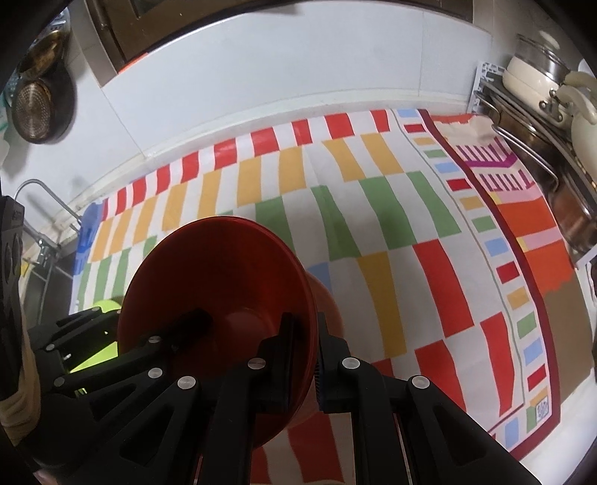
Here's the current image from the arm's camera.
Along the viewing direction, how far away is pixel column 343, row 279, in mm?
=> Estimated at 235 mm.
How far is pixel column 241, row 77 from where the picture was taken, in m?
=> About 0.292 m.
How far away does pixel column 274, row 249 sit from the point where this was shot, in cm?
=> About 10.8 cm from the camera.
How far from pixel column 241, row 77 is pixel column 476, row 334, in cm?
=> Somewhere around 49.2 cm.
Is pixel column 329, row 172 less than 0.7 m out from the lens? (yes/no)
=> Yes.
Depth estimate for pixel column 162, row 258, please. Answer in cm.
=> Looks like 12.3 cm.
